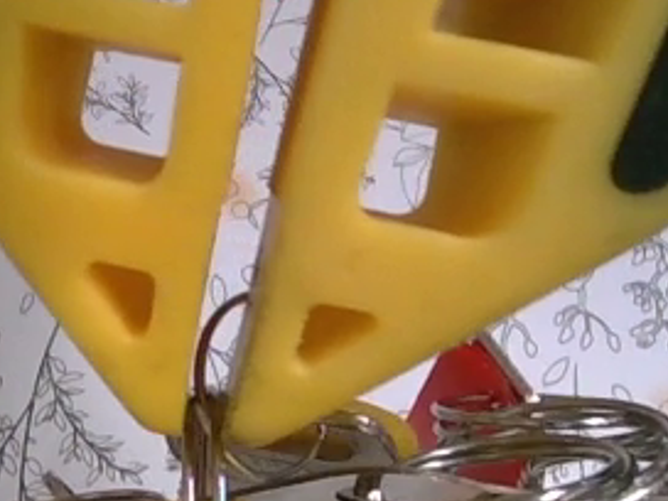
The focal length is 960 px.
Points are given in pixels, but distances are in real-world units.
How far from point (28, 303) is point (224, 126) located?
0.708 feet

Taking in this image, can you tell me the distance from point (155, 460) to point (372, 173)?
11.3 centimetres

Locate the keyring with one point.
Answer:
[580, 460]

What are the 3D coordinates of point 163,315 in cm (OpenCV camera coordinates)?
(-1.3, 0.5, 7.0)

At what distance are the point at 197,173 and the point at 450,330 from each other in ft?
0.070

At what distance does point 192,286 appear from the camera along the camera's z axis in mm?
68

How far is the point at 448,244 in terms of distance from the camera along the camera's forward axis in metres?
0.068

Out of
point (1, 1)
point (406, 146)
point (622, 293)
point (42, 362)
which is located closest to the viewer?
point (1, 1)

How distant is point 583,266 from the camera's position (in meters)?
0.069

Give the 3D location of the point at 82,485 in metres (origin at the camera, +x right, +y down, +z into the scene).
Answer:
(-0.063, 0.059, 0.236)

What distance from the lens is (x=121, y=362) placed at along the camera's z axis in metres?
0.071

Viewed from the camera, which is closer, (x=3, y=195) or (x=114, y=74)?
(x=3, y=195)

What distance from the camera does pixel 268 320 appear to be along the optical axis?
0.229ft

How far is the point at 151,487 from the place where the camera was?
9.35 inches

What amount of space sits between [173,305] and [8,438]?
19.0 cm

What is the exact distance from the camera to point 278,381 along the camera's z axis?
7.2cm

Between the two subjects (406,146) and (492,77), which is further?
(406,146)

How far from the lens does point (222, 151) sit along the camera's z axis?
2.50 inches
